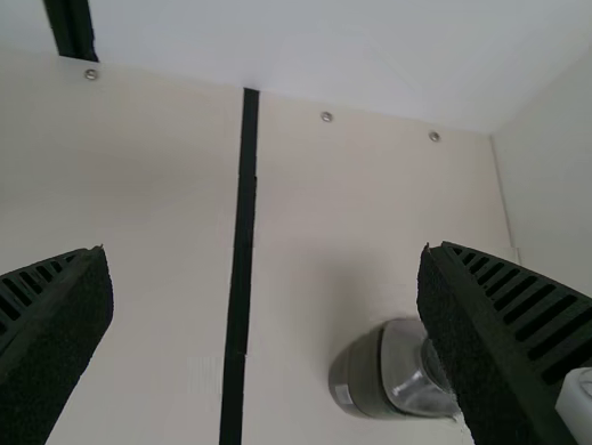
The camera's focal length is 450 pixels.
1. The spot at column 410, row 438 is how far from the bottle at column 388, row 372?
Roughly 14.7 cm
2. Of the spot at column 135, row 67 and the bottle at column 388, row 372, which lies nearer to the camera?
The bottle at column 388, row 372
3. Judging by depth only, is the spot at column 91, row 223 nearer to the viewer than the spot at column 135, row 57? (Y/N)
Y
4. farther from camera: the spot at column 26, row 402 or the spot at column 574, row 1?
The spot at column 574, row 1
5. What is the depth value of the spot at column 410, row 438?
Roughly 39.6 cm
6. Say the depth of the spot at column 192, row 278.
Roughly 40.5 cm
